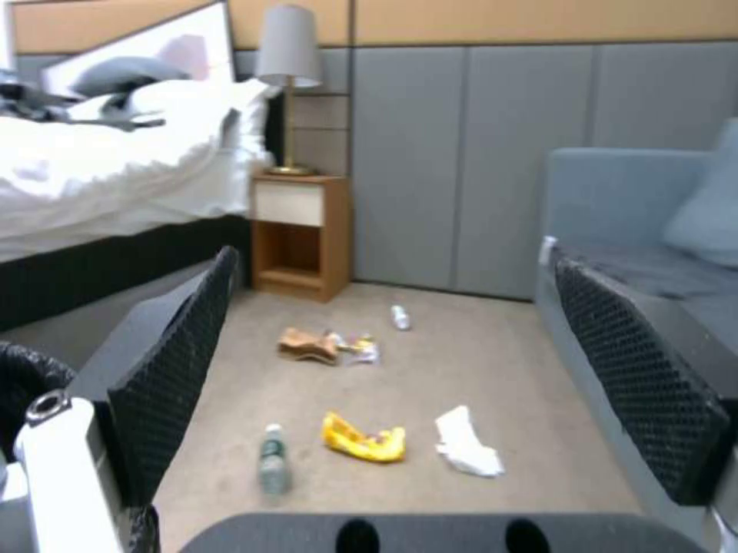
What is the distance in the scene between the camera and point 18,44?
6.971ft

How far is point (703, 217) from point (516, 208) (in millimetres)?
692

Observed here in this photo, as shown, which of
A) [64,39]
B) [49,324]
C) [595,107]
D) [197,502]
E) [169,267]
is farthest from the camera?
[64,39]

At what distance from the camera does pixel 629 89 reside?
5.144ft

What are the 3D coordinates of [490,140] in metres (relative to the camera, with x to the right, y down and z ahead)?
(0.557, -0.467, 1.710)

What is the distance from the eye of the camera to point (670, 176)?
1.416 m

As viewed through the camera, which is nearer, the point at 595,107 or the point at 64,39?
the point at 595,107

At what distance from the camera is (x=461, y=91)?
1697 millimetres

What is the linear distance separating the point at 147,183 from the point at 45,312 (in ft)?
1.180

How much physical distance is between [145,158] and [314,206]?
0.663 meters

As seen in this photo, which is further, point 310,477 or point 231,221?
point 231,221

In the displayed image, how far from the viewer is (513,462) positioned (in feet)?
2.640

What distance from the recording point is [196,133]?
130.7cm

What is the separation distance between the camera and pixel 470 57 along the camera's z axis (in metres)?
1.665

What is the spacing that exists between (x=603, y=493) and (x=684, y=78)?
1485 millimetres

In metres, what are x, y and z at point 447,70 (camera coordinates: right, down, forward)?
(0.353, -0.704, 1.693)

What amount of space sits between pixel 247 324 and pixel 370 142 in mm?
880

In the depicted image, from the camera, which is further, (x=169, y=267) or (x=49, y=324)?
(x=169, y=267)

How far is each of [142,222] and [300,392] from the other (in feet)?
2.006

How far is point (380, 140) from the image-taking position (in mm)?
1807

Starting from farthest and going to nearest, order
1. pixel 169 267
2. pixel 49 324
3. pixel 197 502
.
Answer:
pixel 169 267 > pixel 49 324 > pixel 197 502

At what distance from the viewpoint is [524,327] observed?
59.52 inches

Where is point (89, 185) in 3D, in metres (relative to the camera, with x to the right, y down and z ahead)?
(-0.690, -0.169, 0.914)
